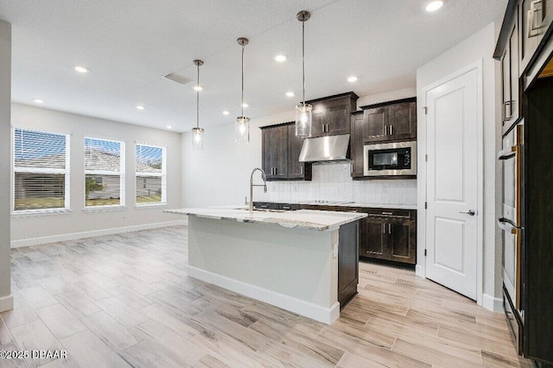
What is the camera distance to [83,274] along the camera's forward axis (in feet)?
11.9

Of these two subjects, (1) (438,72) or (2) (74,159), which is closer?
(1) (438,72)

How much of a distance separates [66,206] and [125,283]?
12.6ft

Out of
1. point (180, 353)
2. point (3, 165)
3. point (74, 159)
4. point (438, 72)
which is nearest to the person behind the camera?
point (180, 353)

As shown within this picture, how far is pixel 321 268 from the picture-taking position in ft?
7.83

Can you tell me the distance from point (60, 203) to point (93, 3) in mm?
5068

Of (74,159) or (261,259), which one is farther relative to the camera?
(74,159)

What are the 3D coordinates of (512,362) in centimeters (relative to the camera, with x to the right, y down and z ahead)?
(163, 123, 182)

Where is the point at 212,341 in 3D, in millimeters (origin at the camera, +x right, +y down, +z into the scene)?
(-501, 1236, 2084)

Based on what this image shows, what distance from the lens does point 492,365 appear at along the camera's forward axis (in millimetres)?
1790

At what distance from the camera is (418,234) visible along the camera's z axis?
3.55 meters

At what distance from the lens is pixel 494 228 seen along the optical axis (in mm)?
2604

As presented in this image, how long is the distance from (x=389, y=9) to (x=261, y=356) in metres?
3.07

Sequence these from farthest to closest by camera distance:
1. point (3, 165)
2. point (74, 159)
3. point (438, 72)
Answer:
point (74, 159), point (438, 72), point (3, 165)

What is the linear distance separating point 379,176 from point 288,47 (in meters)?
2.42

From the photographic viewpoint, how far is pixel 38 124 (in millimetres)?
5423

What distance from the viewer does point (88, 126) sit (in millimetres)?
6129

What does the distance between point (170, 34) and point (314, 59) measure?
1692 mm

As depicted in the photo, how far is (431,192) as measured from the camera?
3.35 meters

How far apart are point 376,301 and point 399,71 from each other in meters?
3.04

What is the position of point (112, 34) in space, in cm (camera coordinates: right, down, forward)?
(-175, -159, 283)

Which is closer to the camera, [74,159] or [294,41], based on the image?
[294,41]

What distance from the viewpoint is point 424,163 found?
344 cm
